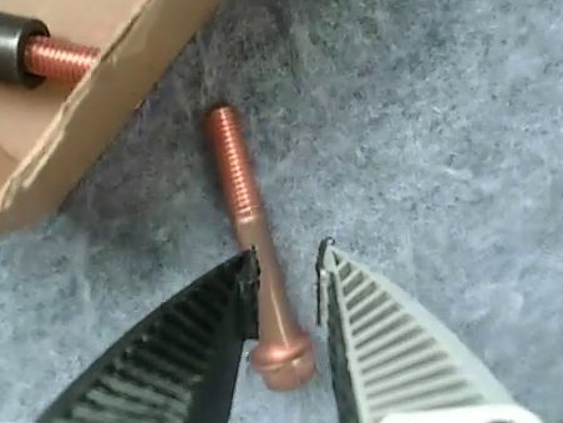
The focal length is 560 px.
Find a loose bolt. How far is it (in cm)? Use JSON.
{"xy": [247, 207], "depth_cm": 15.3}
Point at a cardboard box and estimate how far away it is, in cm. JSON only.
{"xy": [79, 121], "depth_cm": 11.7}
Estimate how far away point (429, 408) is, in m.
0.079
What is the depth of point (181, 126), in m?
0.158
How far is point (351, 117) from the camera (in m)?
0.153
